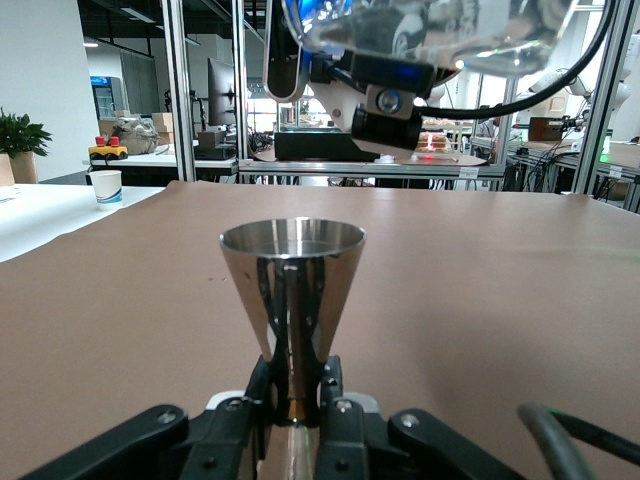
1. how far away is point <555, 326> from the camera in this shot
41.5 centimeters
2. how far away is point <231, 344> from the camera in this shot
37.4 centimeters
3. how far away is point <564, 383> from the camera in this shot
32.7 centimeters
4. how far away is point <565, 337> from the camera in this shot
39.6 centimeters
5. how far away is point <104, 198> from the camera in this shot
89.6 centimeters
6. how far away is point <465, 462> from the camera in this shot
9.3 centimeters
